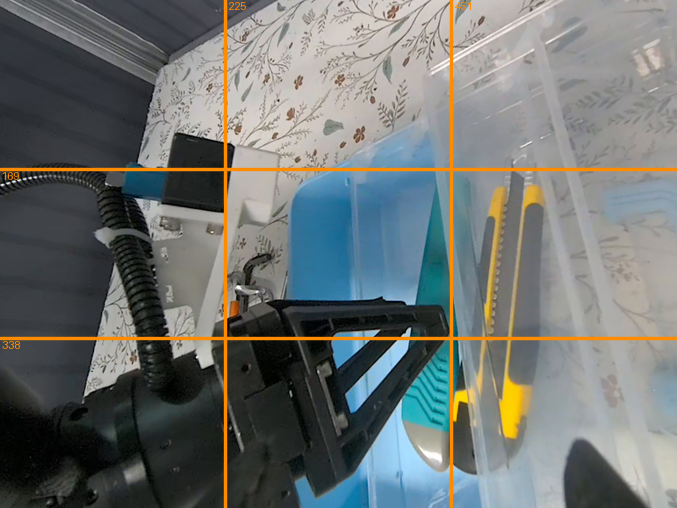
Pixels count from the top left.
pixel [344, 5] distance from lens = 52 cm
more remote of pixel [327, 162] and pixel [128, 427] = Pixel [327, 162]
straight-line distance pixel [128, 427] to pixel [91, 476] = 2 cm
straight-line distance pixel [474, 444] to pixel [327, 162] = 33 cm
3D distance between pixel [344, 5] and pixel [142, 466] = 49 cm
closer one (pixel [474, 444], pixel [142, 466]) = Pixel [142, 466]
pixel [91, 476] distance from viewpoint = 19 cm
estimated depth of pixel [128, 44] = 85 cm
